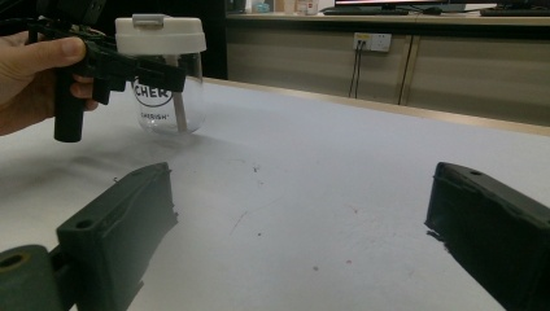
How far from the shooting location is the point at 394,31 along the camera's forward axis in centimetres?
132.4

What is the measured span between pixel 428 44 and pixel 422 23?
0.10 metres

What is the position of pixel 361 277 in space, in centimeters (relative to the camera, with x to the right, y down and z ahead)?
(5.3, 7.3, 16.9)

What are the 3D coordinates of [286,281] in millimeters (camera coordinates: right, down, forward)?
(7, 75, 167)

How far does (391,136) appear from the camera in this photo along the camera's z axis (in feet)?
1.11

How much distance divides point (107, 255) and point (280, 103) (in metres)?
0.41

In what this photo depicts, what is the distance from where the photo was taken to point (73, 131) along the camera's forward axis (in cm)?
28.0

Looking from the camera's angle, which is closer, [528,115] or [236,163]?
[236,163]

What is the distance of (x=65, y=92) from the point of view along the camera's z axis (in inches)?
10.39

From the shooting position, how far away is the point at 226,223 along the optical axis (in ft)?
0.69

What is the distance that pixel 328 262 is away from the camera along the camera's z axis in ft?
0.59

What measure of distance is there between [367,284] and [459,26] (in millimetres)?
1443

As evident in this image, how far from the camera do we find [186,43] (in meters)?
0.26

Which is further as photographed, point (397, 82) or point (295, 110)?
point (397, 82)

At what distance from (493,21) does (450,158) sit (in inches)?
48.33

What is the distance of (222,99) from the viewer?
0.47m
